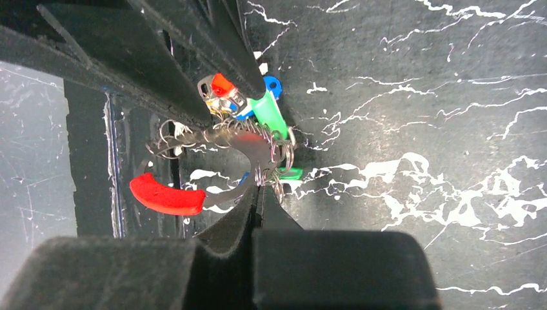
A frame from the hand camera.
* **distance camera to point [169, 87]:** 12.6cm.
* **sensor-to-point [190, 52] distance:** 25.4cm.
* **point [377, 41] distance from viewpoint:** 21.8cm.
